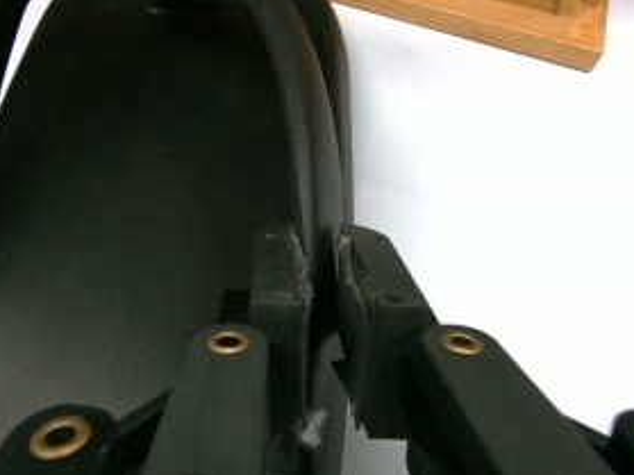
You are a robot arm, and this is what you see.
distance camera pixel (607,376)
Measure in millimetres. 136 millimetres
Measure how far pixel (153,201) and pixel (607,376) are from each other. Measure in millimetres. 138 millimetres
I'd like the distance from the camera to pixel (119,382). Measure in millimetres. 111 millimetres
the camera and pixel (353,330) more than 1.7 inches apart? Yes
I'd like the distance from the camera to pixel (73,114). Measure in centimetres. 17 centimetres
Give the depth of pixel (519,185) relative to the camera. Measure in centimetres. 17 centimetres
